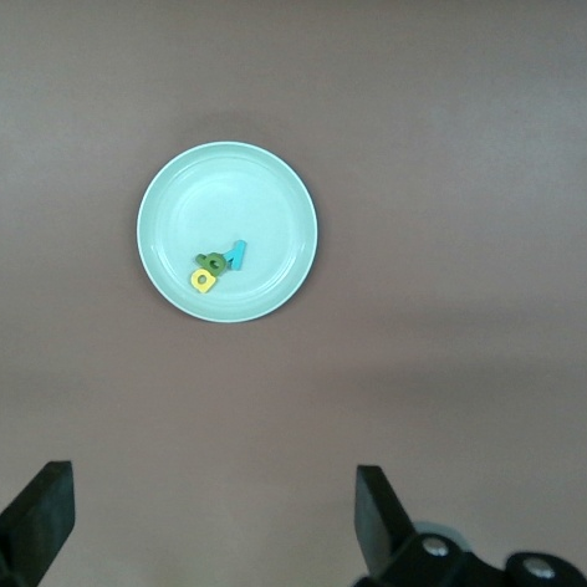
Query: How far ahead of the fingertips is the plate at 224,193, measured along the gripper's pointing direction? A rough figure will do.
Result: Approx. 0.39 meters
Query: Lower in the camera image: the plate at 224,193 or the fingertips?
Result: The fingertips
